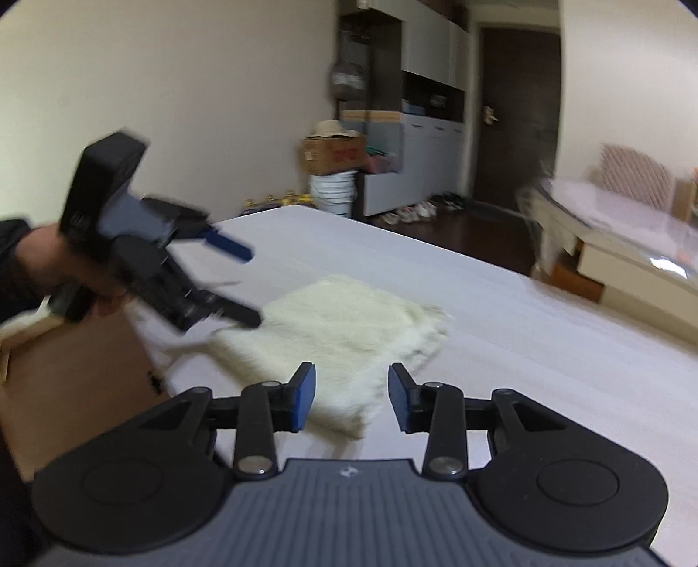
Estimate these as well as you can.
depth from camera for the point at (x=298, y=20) 1546 millimeters.
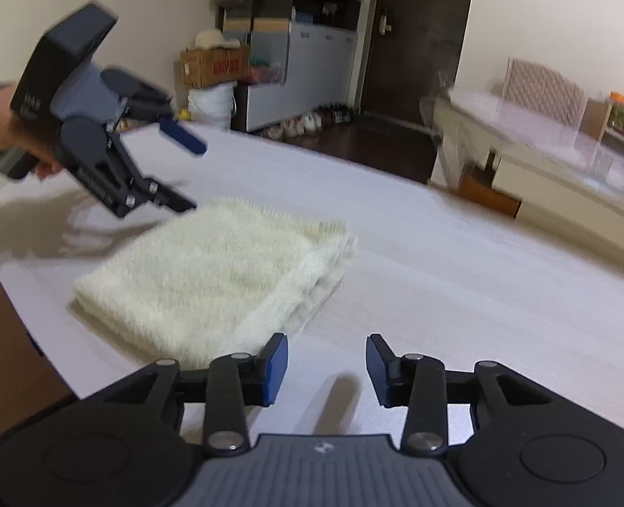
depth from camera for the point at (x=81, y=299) 180 millimeters.
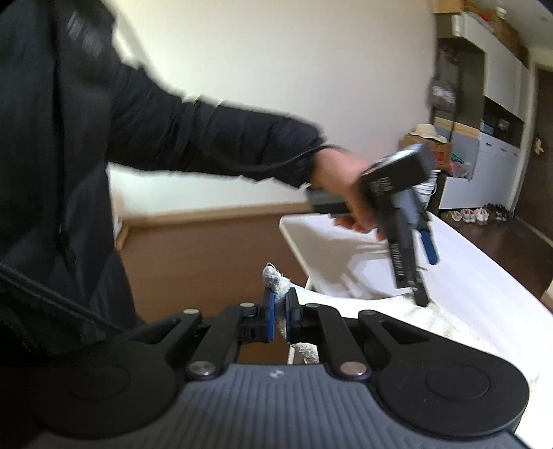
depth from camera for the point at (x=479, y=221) 1960 millimeters.
